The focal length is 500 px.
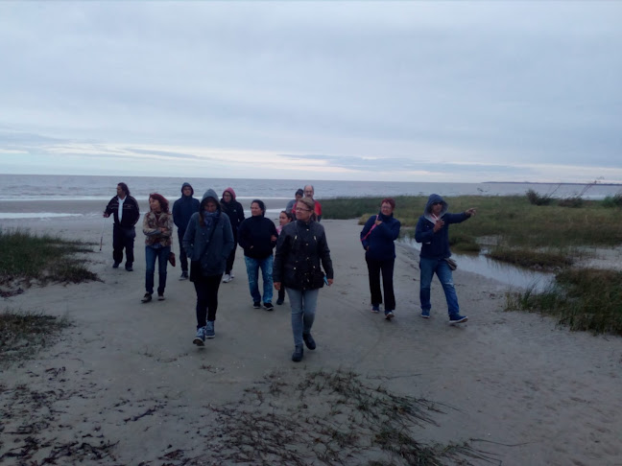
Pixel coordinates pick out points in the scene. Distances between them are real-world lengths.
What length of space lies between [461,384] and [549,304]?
401cm

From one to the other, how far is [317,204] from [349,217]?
72.6ft

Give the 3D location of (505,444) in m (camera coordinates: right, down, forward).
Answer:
(1.60, 1.75, 4.11)

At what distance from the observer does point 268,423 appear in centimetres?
414

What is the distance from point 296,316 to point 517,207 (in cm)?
2902

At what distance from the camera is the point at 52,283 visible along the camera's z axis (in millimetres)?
8844

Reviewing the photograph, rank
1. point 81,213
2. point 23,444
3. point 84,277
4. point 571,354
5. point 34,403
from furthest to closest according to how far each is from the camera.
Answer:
point 81,213 > point 84,277 > point 571,354 > point 34,403 > point 23,444

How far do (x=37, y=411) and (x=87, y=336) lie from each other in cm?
214

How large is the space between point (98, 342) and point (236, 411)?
2.48 metres

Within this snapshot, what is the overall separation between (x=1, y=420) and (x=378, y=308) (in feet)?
18.5

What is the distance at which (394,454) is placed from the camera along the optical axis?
12.4ft

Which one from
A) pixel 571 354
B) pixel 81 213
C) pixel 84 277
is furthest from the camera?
pixel 81 213

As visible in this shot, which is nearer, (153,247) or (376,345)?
(376,345)

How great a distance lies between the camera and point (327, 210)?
33.2m

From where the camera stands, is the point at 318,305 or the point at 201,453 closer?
the point at 201,453

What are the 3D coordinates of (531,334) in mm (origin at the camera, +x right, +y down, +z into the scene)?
(3179, 1461, 7180)

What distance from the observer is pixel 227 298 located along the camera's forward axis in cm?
864

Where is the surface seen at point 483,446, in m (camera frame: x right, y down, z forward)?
(1.40, 1.74, 4.05)

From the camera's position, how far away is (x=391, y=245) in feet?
25.2

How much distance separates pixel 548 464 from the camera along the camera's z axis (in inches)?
151

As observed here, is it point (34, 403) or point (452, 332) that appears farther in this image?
point (452, 332)

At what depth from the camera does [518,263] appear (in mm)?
14219

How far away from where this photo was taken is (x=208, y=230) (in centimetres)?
618
